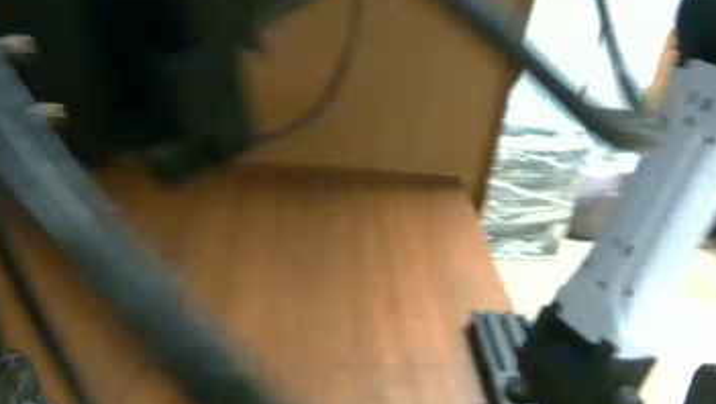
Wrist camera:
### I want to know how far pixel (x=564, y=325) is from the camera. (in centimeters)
47.2 centimeters

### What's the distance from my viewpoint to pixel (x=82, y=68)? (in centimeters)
16.6 centimeters

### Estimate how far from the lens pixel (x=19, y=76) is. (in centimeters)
16.5 centimeters

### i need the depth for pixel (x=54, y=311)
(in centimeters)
68.6 centimeters

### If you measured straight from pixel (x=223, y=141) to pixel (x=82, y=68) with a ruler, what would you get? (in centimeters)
4.0 centimeters

